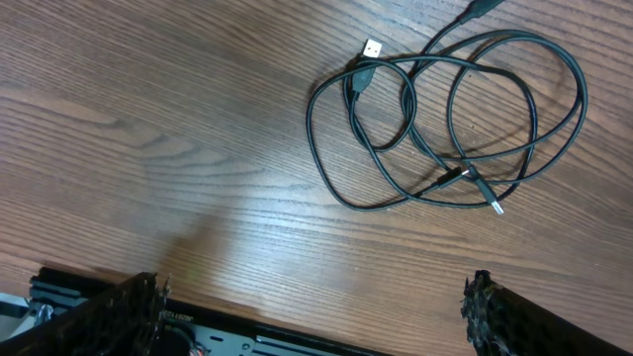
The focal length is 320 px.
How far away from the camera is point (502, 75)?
0.26 meters

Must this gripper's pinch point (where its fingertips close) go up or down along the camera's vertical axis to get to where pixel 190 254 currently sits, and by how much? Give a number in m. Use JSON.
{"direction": "down", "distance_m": 0.050}

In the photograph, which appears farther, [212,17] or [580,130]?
[580,130]

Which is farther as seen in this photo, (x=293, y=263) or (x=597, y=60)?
(x=293, y=263)

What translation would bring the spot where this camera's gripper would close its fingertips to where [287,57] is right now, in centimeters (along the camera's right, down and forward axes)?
(-2.4, -13.1, 16.4)

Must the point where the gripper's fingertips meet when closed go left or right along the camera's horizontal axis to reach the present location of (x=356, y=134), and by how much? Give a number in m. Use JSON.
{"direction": "right", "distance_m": 0.035}

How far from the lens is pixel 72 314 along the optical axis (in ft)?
0.22

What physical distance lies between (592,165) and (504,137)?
0.10m

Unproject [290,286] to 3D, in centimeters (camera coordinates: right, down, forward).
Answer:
(-3.2, 12.5, 37.4)

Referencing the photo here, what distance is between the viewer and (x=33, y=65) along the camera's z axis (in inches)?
10.21

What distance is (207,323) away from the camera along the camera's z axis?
366 millimetres

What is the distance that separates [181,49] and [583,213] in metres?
0.42

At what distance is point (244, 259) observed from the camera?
35.5cm

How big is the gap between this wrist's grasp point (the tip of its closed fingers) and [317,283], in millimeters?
291

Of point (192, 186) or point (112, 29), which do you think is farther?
point (192, 186)

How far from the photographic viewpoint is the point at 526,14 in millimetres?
247

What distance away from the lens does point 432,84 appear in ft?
0.89

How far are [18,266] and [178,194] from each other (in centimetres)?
21.7

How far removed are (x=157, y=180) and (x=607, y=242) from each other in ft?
1.58

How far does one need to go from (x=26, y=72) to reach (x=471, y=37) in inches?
14.27

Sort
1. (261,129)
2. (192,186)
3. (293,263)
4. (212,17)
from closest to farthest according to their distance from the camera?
(212,17), (261,129), (192,186), (293,263)

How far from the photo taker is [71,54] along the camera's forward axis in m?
0.26

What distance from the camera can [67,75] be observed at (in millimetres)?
263

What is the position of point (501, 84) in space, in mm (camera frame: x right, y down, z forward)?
(157, -80, 271)

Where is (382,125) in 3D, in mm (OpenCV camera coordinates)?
(57, -48, 286)

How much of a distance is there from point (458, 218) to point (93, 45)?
36.5 centimetres

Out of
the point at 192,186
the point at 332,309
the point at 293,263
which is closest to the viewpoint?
the point at 192,186
